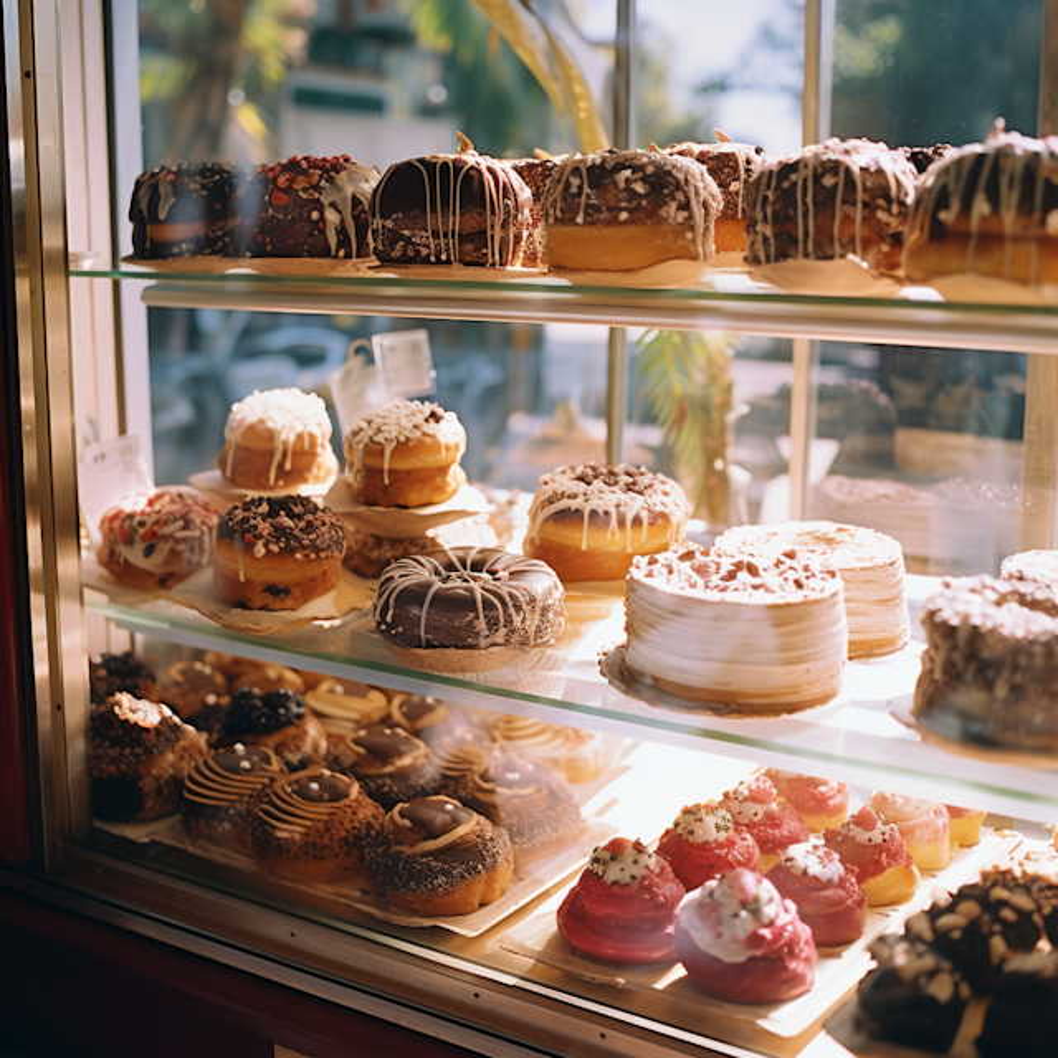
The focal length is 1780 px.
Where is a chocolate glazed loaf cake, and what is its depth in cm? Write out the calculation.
Position in the image: (450, 210)
Opposite edges: (371, 214), (529, 209)
Span in the image = sqrt((529 - 371)^2 + (214 - 209)^2) = 158 px
Physical span ≈ 9.4 cm
Depth = focal length * physical span / span in the image = 1780 * 9.4 / 158 = 105.9 cm
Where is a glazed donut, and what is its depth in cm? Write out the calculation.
Position in the image: (468, 609)
Opposite edges: (376, 614), (564, 604)
Span in the image = sqrt((564 - 376)^2 + (614 - 604)^2) = 188 px
Physical span ≈ 11.1 cm
Depth = focal length * physical span / span in the image = 1780 * 11.1 / 188 = 105.1 cm
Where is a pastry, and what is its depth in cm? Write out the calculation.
Position in the image: (738, 629)
Opposite edges: (627, 610), (847, 647)
Span in the image = sqrt((847 - 627)^2 + (647 - 610)^2) = 223 px
Physical span ≈ 12.1 cm
Depth = focal length * physical span / span in the image = 1780 * 12.1 / 223 = 96.6 cm
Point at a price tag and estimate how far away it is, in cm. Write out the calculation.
Position in the image: (109, 478)
Opposite edges: (88, 534), (134, 433)
Span in the image = sqrt((134 - 88)^2 + (534 - 433)^2) = 111 px
Physical span ≈ 7.8 cm
Depth = focal length * physical span / span in the image = 1780 * 7.8 / 111 = 125.1 cm
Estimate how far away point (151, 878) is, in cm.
116.5
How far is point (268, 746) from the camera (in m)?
1.29
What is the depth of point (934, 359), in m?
1.26
